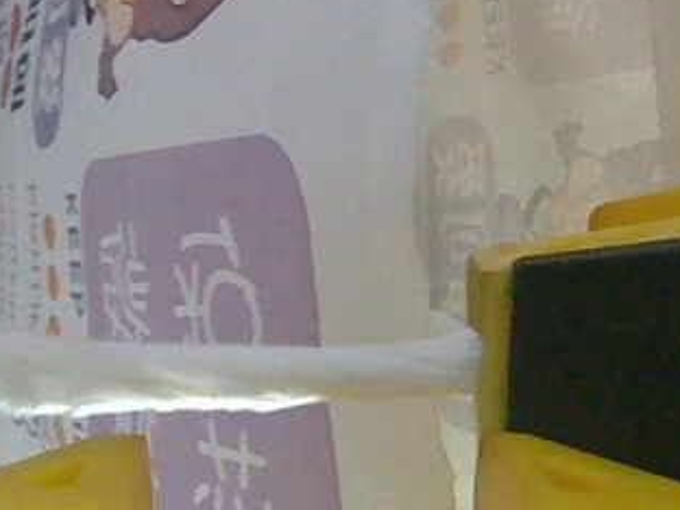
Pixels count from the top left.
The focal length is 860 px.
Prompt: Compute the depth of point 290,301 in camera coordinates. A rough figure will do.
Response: 0.11 m from the camera.

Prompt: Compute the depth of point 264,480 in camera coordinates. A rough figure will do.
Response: 0.12 m from the camera.

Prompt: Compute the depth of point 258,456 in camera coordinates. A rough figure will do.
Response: 0.12 m from the camera.

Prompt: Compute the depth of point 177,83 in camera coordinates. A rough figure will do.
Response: 0.13 m from the camera.

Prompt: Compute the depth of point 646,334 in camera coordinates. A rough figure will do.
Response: 0.09 m from the camera.

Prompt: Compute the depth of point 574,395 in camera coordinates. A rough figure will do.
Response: 0.10 m from the camera.

